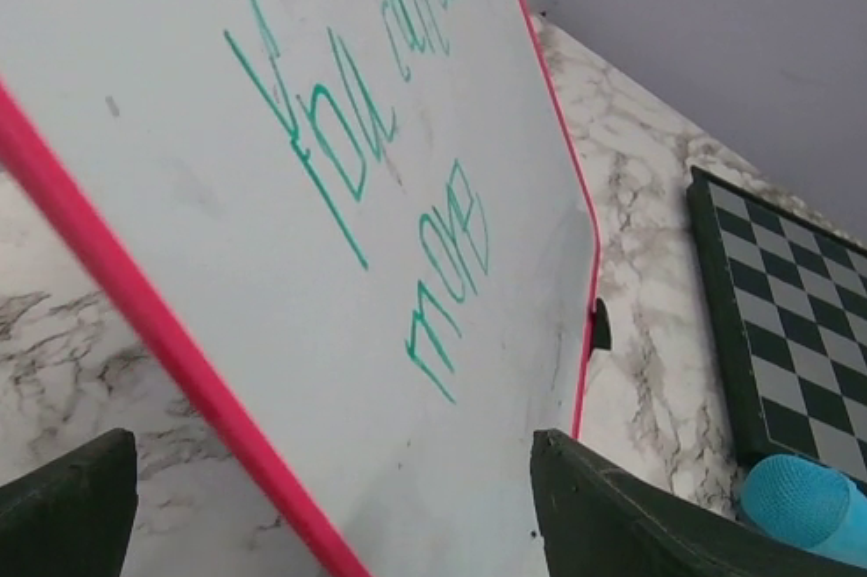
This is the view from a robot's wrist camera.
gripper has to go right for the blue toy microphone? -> Yes
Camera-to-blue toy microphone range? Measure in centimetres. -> 34.5 cm
